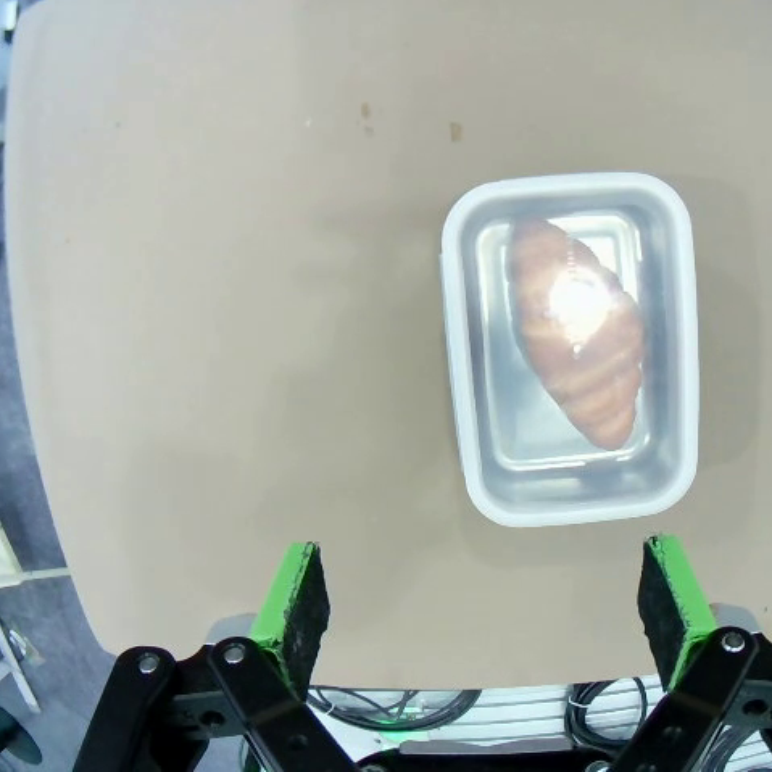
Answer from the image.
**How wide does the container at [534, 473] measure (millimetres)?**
141 mm

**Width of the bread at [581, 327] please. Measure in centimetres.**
6.9 cm

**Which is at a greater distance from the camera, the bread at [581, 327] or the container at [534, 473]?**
The container

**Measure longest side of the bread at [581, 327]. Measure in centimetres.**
14.3 cm

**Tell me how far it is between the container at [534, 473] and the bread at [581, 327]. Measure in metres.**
0.115 m

